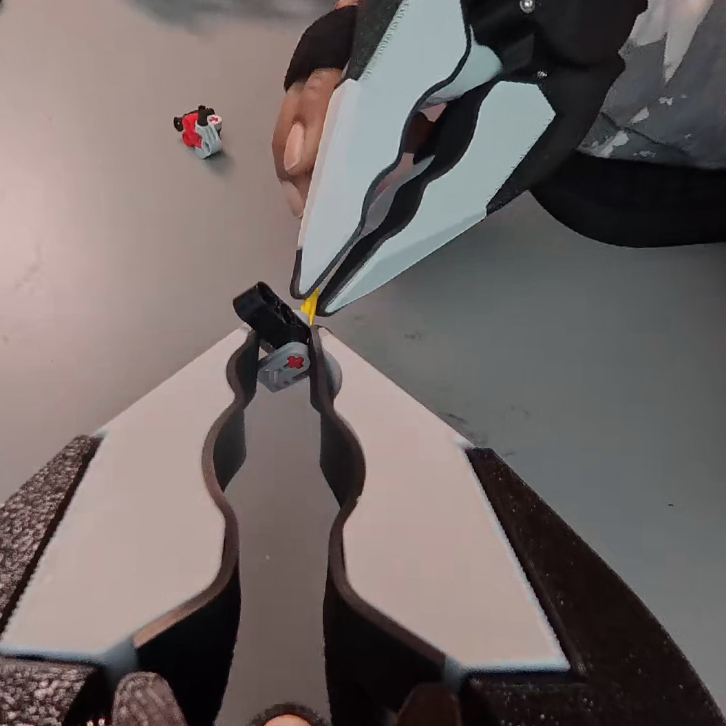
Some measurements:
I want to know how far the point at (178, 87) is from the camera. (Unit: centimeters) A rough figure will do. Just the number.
32
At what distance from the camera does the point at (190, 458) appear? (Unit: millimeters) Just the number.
88
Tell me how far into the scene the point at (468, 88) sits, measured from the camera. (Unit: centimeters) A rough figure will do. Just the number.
21
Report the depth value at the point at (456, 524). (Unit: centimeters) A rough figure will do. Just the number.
8
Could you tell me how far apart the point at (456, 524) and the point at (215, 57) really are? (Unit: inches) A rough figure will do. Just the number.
14
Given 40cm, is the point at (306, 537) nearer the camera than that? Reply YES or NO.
YES
